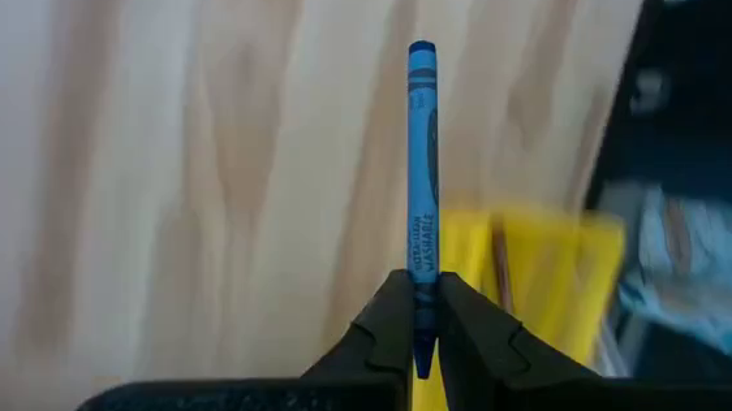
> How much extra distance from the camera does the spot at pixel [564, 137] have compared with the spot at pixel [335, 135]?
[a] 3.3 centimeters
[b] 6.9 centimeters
[b]
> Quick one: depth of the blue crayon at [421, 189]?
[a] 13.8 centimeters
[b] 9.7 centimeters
[b]
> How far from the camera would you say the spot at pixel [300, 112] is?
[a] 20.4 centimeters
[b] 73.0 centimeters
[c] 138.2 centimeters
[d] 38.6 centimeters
[a]
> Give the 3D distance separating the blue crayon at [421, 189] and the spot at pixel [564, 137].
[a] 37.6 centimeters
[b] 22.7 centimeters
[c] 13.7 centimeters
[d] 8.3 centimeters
[b]
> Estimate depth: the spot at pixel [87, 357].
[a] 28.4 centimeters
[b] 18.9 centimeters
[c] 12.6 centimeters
[b]
